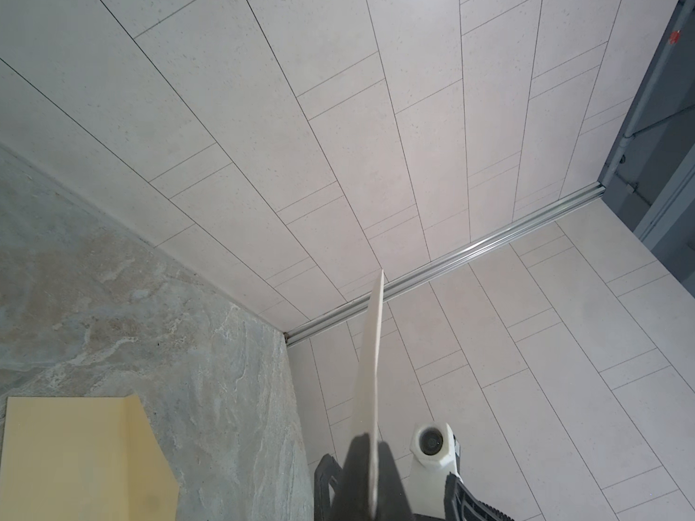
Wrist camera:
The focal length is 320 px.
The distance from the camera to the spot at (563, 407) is 653 mm.
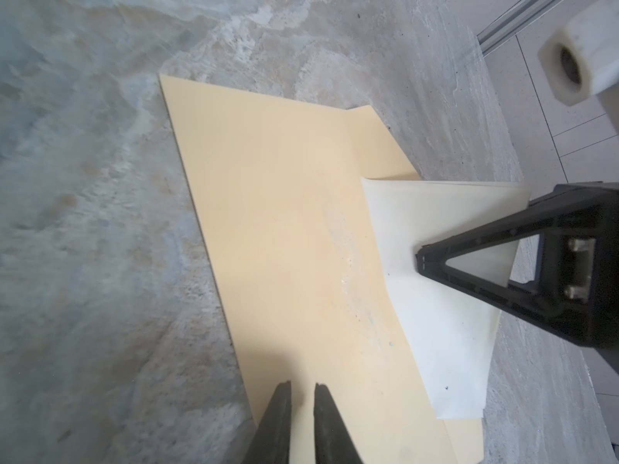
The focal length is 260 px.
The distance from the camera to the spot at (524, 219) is 127 mm.
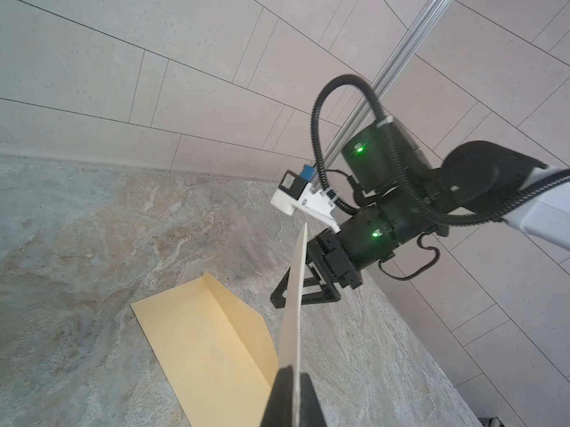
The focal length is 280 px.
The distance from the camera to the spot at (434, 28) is 682 mm.
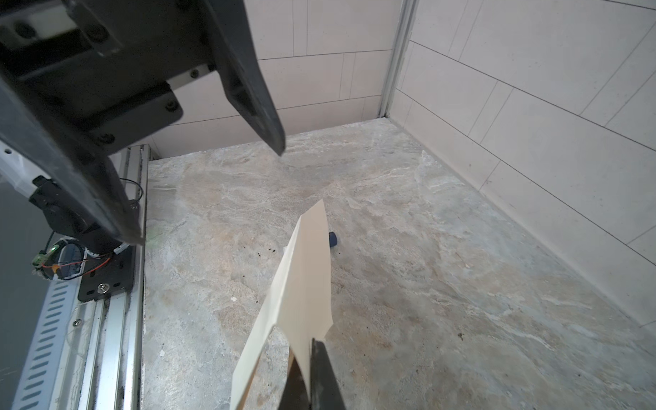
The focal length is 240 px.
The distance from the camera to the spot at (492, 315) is 395 mm.
